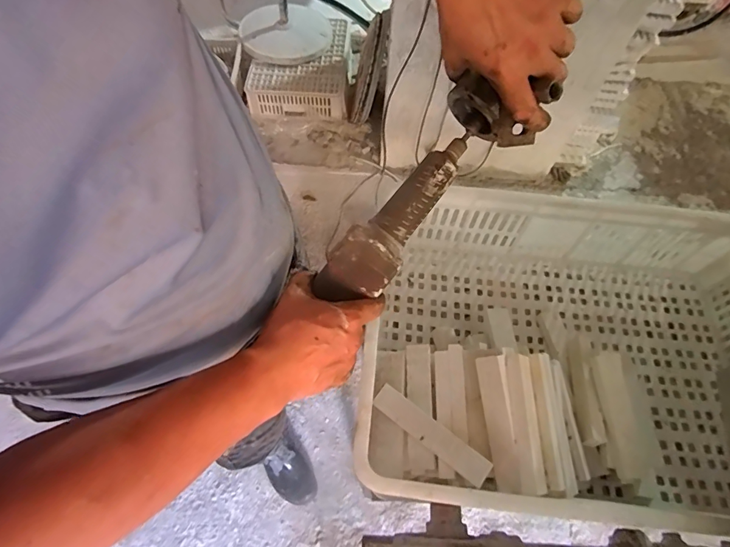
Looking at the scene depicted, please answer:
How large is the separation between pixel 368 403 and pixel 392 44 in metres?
1.070

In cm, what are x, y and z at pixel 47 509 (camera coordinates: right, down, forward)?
(-17.6, 13.1, 22.6)

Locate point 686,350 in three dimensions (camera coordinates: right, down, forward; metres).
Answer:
(0.505, 0.122, 0.639)

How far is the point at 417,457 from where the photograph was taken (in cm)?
48.5

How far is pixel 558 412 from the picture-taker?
0.501 meters

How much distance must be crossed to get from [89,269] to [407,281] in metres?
0.523

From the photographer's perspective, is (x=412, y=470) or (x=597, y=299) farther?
(x=597, y=299)

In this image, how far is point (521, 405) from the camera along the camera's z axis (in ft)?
1.543

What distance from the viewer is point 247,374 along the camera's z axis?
318 mm

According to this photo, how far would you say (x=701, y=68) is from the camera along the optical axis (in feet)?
6.938

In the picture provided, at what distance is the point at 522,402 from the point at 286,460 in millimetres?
775

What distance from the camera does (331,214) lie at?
1510 millimetres

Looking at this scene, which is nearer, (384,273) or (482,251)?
(384,273)

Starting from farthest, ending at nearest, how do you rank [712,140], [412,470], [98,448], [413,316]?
[712,140] → [413,316] → [412,470] → [98,448]

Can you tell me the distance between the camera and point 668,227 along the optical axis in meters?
0.614

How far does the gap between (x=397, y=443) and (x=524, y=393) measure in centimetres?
16.2

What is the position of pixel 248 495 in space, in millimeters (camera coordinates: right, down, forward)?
(-306, 583, 1070)

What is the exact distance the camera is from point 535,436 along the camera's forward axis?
46.2 centimetres

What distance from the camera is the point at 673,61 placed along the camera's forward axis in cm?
218.4

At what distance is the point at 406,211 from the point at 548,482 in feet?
1.097

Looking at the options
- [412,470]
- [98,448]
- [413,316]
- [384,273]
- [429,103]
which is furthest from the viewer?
[429,103]

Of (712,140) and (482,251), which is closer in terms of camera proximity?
(482,251)

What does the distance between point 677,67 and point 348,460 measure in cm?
258.6
